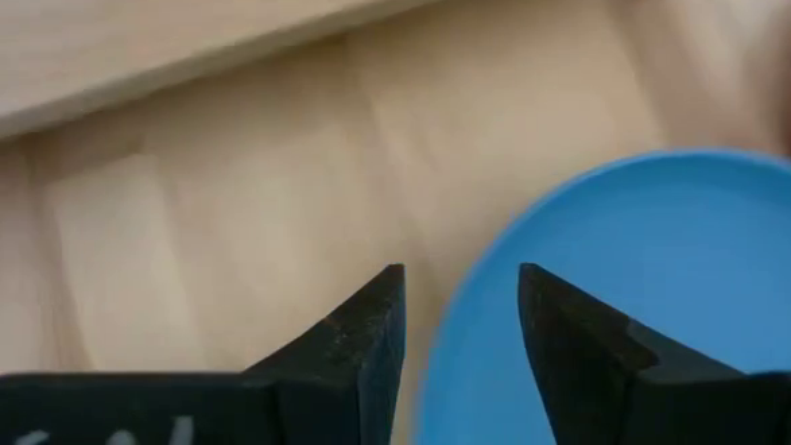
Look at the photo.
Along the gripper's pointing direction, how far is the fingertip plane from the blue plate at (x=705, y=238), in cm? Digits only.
7.0
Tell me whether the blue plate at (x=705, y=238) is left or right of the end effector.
right
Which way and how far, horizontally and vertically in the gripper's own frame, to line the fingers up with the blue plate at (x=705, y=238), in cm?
10.7 to the right / 2.2 down
